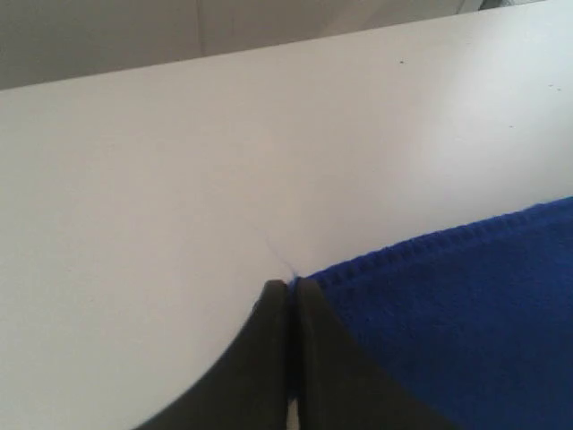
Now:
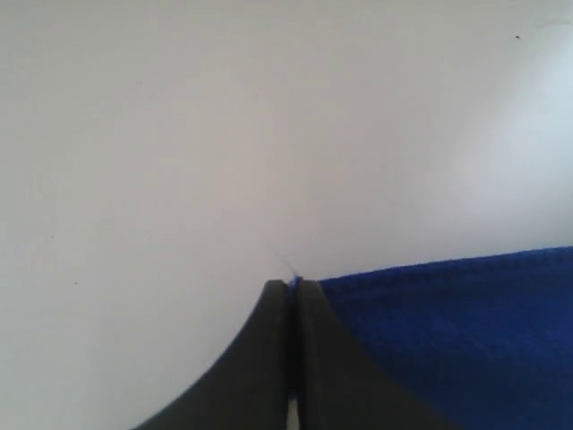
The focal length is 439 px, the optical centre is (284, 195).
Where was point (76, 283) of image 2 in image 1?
[89, 298]
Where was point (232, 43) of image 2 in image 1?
[181, 91]
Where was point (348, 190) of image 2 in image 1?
[282, 199]
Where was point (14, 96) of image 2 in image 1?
[16, 163]
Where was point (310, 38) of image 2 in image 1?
[243, 77]
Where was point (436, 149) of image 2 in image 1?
[347, 156]
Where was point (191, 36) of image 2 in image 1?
[147, 90]
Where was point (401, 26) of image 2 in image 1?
[316, 56]
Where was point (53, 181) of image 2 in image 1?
[59, 225]
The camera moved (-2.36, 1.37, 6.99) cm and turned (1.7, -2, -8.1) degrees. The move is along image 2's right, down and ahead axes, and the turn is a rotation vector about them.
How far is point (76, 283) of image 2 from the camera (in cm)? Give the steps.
Match in image 1: (89, 298)
Lens distortion: small
Without the rotation = (89, 298) rotated by (-1.7, 2, 8.1) degrees = (93, 283)
Disparity in x = 93 − 76 = 17 px
Pixels from centre = 93 − 284 = -191 px
Depth = (focal length × move right − pixels from centre × move ahead) / disparity = (439 × (-2.36) − (-191) × 6.99) / 17 = (-1036.04 − (-1335.09)) / 17 = 299.05 / 17 = 17.6 cm
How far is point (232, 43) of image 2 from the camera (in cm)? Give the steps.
Match in image 1: (181, 91)
Lens distortion: small
Without the rotation = (181, 91) rotated by (-1.7, 2, 8.1) degrees = (212, 93)
Disparity in y = 93 − 43 = 50 px
Pixels from centre = 93 − 195 = -102 px
Depth = (focal length × move down − pixels from centre × move ahead) / disparity = (439 × 1.37 − (-102) × 6.99) / 50 = (601.43 − (-712.98)) / 50 = 1314.41 / 50 = 26.3 cm
